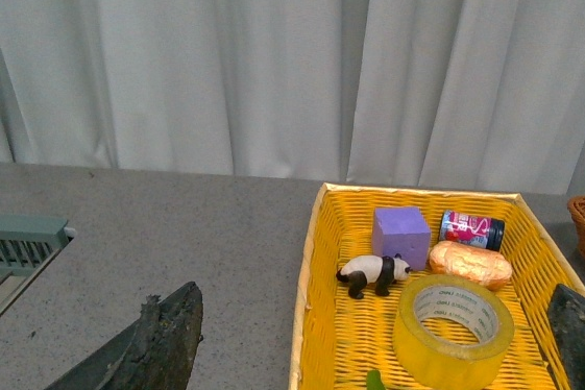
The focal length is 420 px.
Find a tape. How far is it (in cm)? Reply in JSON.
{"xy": [448, 357], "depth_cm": 36.2}
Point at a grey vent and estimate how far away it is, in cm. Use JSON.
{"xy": [26, 247], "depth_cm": 57.9}
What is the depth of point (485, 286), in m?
0.480
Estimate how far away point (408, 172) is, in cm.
72.6
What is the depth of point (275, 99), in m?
0.659
